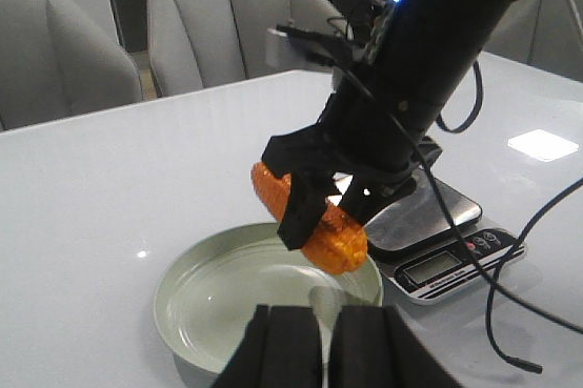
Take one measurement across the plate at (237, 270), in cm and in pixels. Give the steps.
True size ≈ 19.5 cm
Edge pixels: (154, 310), (379, 277)
Size in the image = sqrt((379 - 154)^2 + (310 - 277)^2) = 227 px
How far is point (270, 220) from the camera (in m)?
0.589
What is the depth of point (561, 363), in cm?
42.0
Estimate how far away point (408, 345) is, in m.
0.093
